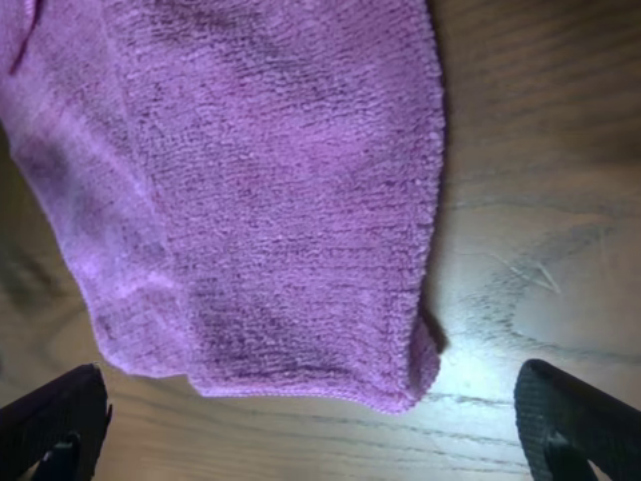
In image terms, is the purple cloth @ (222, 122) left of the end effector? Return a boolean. true
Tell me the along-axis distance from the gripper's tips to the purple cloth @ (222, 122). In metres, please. approx. 0.116 metres
